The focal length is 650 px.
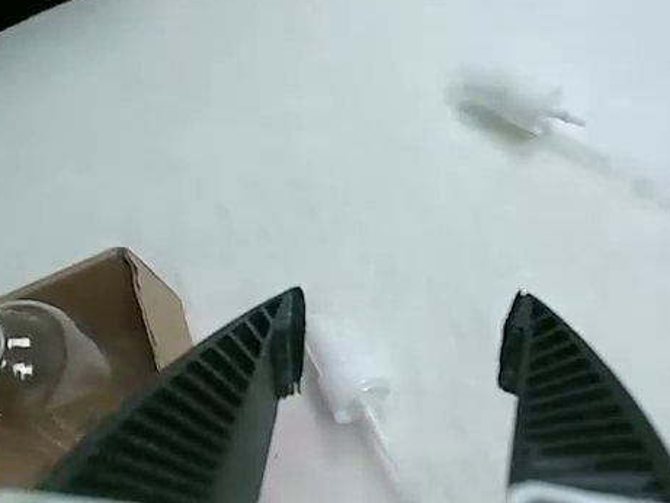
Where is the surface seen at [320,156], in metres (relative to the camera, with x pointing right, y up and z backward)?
(-0.007, 0.047, -0.323)

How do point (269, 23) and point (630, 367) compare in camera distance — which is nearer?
point (630, 367)

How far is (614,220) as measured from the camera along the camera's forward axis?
0.277 m

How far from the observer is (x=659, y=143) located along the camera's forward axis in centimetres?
29.1

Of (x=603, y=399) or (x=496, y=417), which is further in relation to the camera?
(x=496, y=417)

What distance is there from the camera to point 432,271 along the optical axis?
28.1 centimetres

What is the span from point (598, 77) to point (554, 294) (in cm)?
11.9

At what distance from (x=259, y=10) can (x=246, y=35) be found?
0.021 meters

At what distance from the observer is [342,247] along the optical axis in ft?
0.969

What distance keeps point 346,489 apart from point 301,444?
0.079ft

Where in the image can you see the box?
[98,322]

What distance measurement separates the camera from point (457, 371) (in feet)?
0.847

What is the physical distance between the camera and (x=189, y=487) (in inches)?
3.46

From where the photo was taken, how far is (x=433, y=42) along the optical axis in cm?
34.6

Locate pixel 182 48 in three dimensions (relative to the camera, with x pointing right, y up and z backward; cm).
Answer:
(-9.0, 12.0, -38.3)

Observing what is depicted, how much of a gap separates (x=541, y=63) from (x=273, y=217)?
0.508 feet

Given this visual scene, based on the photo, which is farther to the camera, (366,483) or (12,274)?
(12,274)

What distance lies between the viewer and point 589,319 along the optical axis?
258mm
